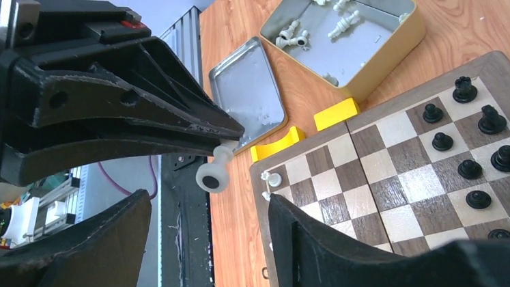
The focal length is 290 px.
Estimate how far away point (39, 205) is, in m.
0.99
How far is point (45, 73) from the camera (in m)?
0.10
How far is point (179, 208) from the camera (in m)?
0.53
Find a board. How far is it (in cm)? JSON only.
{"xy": [373, 182], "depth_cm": 30.4}
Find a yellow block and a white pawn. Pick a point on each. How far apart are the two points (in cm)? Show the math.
Yellow block: pixel (345, 109), depth ≈ 34.9 cm
White pawn: pixel (345, 23), depth ≈ 40.0 cm
Difference in the image plane ≈ 13.0 cm
Depth difference = 40.0 - 34.9 = 5.1 cm
Straight-line distance = sqrt(difference in the image plane^2 + depth difference^2) = sqrt(13.0^2 + 5.1^2) = 14.0 cm
